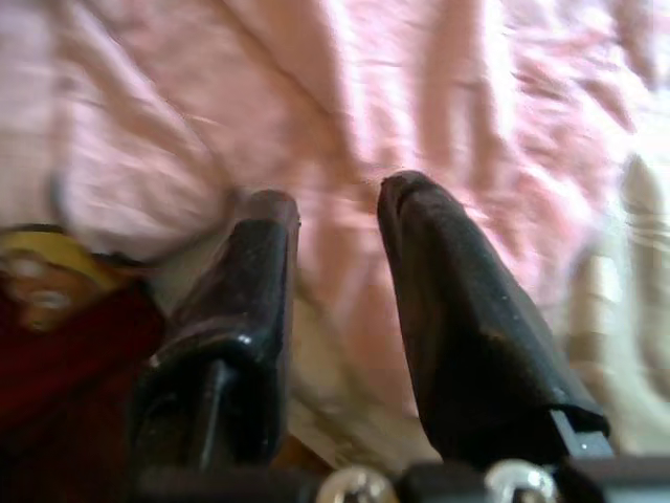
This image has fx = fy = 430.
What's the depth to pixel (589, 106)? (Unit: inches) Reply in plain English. That's 8.6 inches.
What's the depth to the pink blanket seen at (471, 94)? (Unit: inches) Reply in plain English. That's 8.1 inches.
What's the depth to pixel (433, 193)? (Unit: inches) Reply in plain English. That's 3.3 inches.
